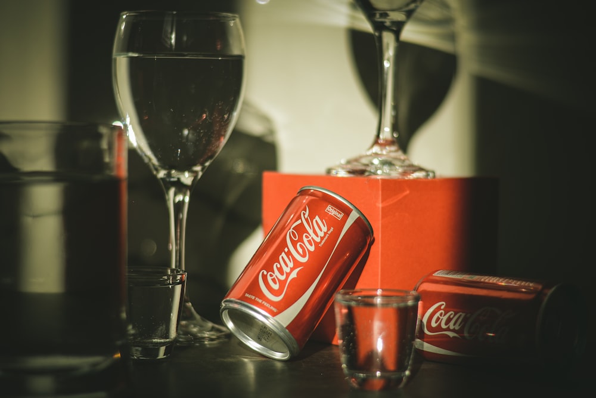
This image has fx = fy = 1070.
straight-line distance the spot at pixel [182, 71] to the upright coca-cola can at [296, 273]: 14.2 cm.
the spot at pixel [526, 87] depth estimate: 79.2 cm.
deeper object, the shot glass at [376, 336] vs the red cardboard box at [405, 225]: The red cardboard box.
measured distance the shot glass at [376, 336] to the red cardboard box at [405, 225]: 10.8 cm.
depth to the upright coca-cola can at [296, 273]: 62.7 cm.
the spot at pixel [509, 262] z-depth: 80.2 cm.
